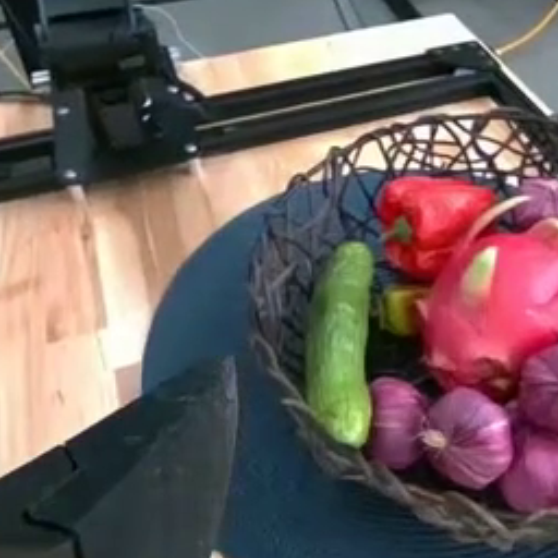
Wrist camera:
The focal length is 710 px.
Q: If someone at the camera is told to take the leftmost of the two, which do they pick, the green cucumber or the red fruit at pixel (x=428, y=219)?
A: the green cucumber
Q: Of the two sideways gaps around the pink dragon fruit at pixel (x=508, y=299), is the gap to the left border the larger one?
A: yes
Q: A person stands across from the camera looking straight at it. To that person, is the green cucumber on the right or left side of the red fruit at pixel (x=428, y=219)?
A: right
